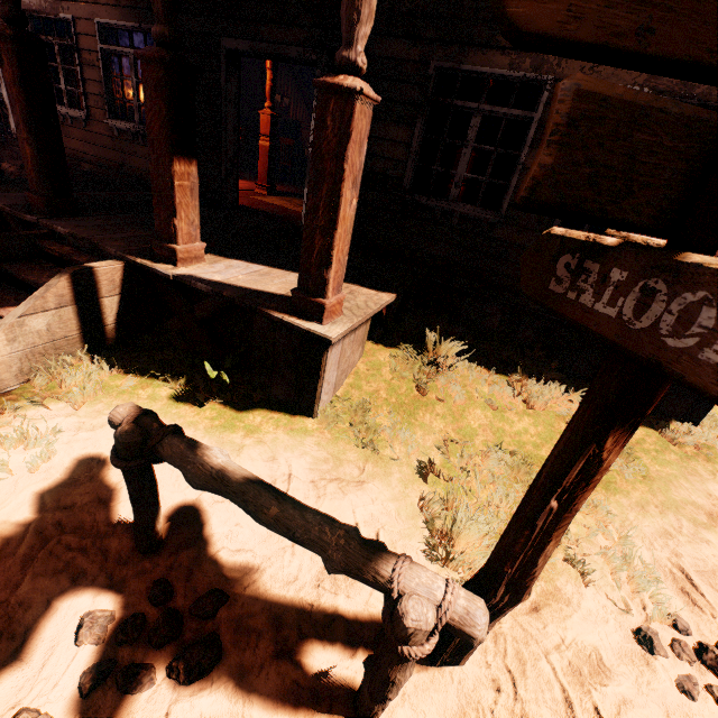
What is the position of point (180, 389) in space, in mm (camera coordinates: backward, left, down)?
(-3459, 1724, 297)

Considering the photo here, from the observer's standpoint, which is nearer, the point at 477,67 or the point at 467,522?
the point at 467,522

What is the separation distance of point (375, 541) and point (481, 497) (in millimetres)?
1603

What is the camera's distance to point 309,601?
6.88 ft

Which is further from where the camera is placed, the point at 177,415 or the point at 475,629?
the point at 177,415

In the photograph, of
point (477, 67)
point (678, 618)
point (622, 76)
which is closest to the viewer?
point (678, 618)

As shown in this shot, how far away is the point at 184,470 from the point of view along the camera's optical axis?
1.71 meters

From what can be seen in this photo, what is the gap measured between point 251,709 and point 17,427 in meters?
2.48

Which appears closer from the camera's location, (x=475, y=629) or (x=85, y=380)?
(x=475, y=629)

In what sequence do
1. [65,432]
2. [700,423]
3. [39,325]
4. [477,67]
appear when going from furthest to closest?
[700,423] → [477,67] → [39,325] → [65,432]

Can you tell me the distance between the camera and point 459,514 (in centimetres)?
240

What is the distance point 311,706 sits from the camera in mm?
1713

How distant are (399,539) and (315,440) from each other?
111 cm

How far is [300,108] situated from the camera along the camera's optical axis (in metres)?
14.0

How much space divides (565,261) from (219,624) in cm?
238

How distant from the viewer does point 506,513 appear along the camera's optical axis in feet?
9.58

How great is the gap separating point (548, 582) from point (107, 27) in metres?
9.87

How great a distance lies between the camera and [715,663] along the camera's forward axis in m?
2.17

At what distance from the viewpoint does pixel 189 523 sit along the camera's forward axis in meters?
2.35

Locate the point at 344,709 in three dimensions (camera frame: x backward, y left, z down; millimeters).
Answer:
(-1706, 67, 1666)

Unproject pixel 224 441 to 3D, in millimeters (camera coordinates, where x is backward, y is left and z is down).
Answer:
(-3023, 1129, 694)

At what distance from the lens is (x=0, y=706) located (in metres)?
1.53

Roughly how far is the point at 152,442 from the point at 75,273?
241 cm
